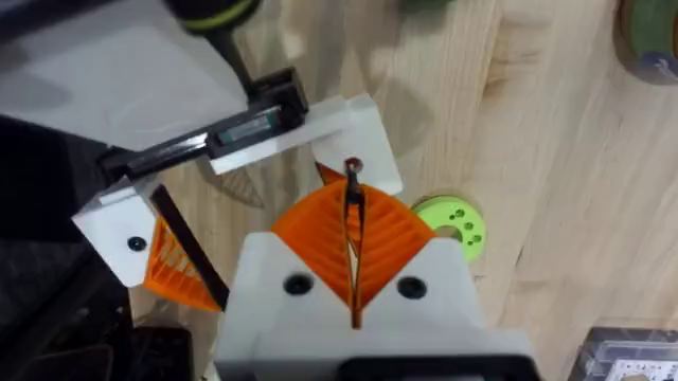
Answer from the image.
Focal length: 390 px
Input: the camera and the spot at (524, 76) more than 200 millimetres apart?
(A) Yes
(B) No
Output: A
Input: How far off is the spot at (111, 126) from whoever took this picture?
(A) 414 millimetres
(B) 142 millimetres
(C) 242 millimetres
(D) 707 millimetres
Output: B
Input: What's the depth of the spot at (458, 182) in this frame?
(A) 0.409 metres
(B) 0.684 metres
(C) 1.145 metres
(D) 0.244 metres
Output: A
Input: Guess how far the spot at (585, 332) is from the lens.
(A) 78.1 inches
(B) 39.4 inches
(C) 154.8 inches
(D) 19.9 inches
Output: D
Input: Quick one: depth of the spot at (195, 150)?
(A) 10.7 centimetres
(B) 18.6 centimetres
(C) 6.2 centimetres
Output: B
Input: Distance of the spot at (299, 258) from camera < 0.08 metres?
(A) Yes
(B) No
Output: B
